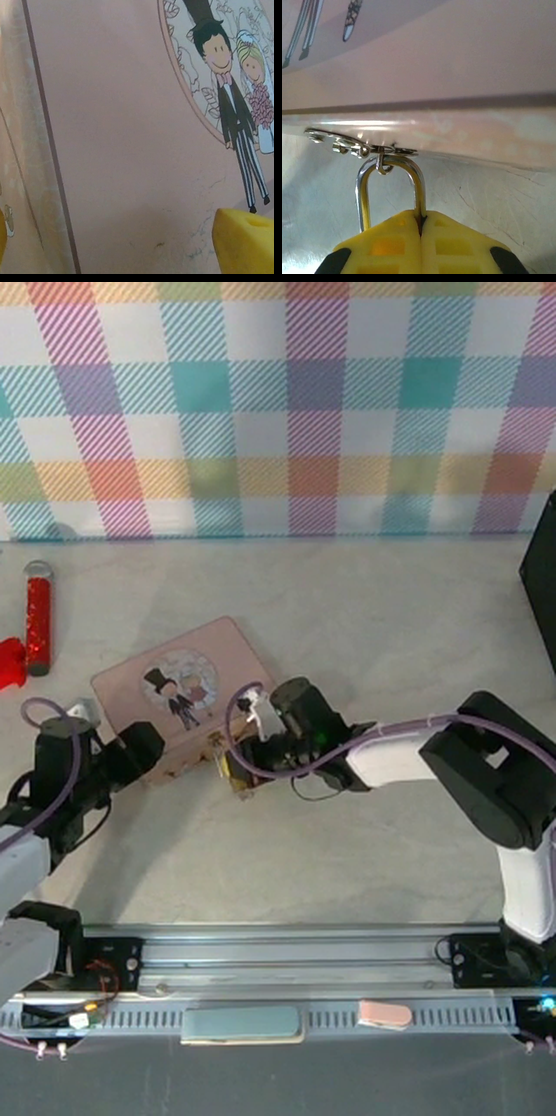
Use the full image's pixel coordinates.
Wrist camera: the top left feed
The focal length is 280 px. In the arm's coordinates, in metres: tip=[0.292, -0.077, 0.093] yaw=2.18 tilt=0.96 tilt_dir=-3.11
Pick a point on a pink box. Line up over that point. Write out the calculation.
Pink box: at (118, 124)
Going straight down, the gripper lands at: (109, 224)
Gap right in the picture: about -0.004 m
Gap up in the picture: about 0.032 m
Picture right, in the arm's axes = (cos(yaw), sin(yaw)) = (cos(2.18), sin(2.18)) = (-0.572, 0.820)
Picture up, in the arm's axes = (-sin(yaw), cos(yaw)) = (-0.820, -0.572)
Move = gap right * picture right + gap up * picture up = -0.004 * (-0.572, 0.820) + 0.032 * (-0.820, -0.572) = (-0.024, -0.022) m
Target = tip + move = (0.292, -0.077) + (-0.024, -0.022) = (0.268, -0.099) m
Length of the move = sqrt((-0.024)^2 + (-0.022)^2) = 0.033 m
Lined up before moving (within 0.02 m)? 0.033 >= 0.02, so no
